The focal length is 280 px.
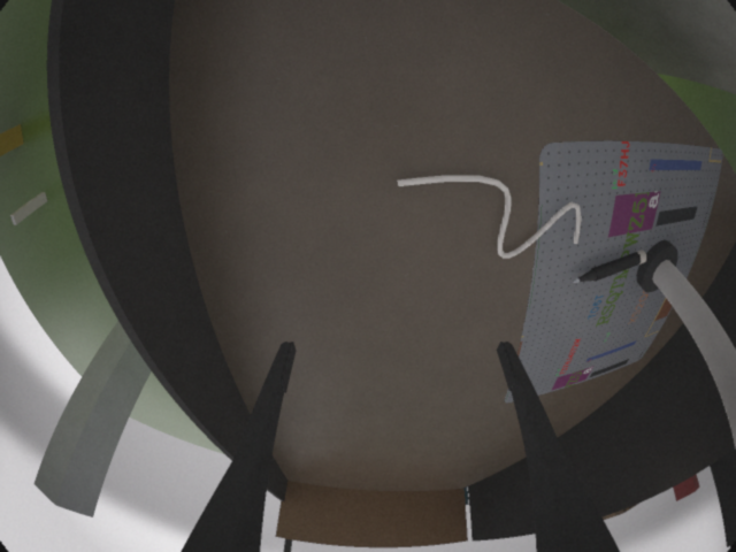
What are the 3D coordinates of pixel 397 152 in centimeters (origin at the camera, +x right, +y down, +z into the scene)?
(2.6, -11.0, 23.3)

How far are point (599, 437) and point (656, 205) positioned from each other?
31.73 inches

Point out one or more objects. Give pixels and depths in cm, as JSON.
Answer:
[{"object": "marker", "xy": [613, 267], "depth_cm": 27.4}]

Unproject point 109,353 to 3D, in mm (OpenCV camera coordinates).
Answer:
(-1651, 496, 1217)

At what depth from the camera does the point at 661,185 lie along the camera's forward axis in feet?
0.681

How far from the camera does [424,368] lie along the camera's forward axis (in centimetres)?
43.2

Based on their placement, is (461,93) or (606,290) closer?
(461,93)

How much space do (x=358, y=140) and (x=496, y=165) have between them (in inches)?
5.11

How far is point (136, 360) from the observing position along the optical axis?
54.56 inches

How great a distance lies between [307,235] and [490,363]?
35.4 cm

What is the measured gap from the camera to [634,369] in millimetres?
476

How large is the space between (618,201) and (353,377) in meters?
0.470

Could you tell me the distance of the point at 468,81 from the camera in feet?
0.615

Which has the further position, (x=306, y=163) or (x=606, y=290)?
(x=606, y=290)

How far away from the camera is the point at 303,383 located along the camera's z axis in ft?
1.574

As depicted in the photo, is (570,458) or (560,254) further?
(570,458)

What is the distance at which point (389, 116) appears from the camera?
8.39 inches

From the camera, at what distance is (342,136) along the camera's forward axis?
226 millimetres
